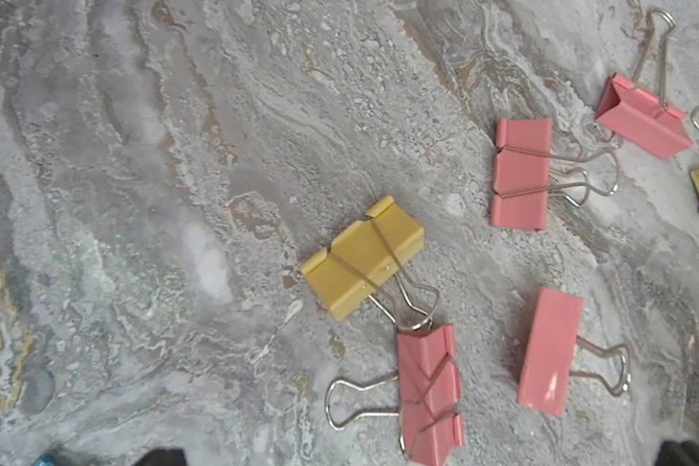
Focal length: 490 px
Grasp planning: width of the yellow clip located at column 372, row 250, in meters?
About 0.028 m.

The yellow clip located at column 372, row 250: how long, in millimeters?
Approximately 49 mm.

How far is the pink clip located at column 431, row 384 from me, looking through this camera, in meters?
The pink clip located at column 431, row 384 sits about 0.202 m away.

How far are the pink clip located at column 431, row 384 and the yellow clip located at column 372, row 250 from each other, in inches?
roughly 2.2 in

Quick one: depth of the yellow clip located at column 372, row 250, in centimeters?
Maybe 20.9 cm.

